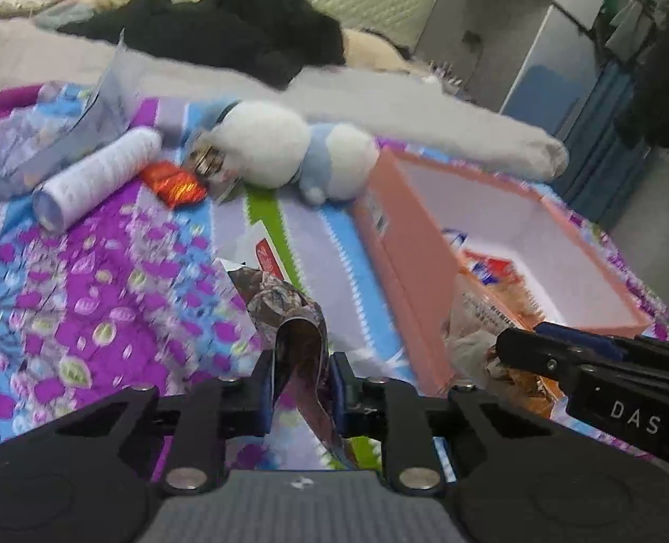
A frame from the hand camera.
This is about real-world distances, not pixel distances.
The distance from point (246,360) to point (110,305) is 5.1 inches.
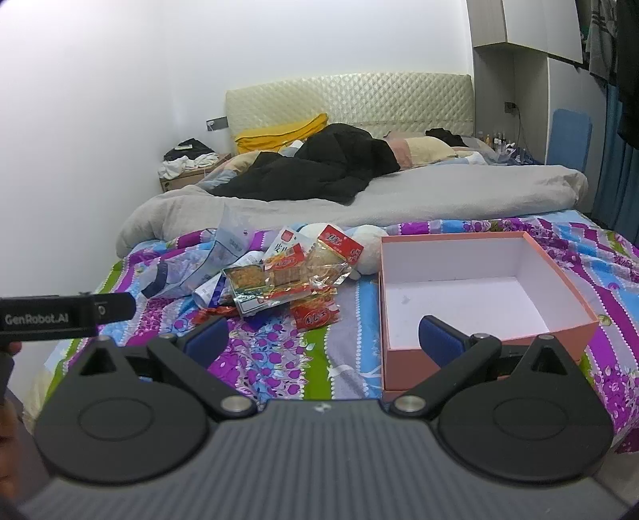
The distance from point (453,261) to point (82,254) is 58.2 inches.
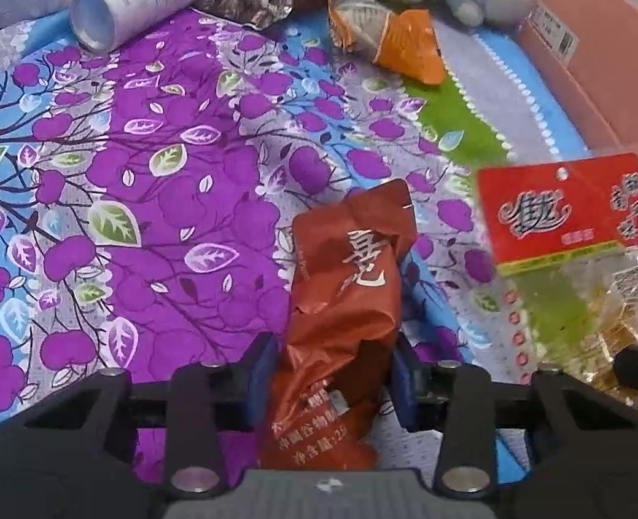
The distance from point (21,62) to point (155,178) is 6.2 inches.
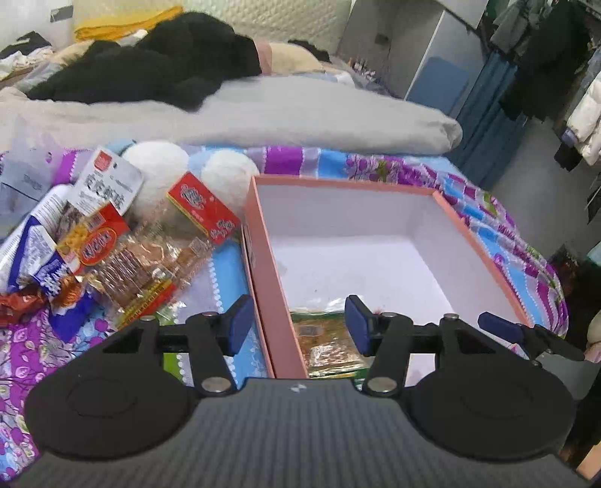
The distance from point (442,116) to point (316,78) is 20.8 inches.
